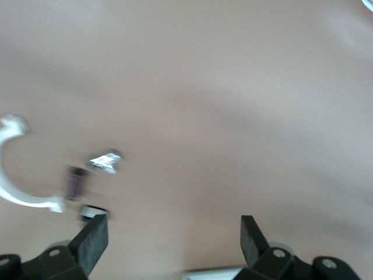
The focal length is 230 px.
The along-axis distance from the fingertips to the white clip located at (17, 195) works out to 27 cm.
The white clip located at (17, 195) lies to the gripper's left.
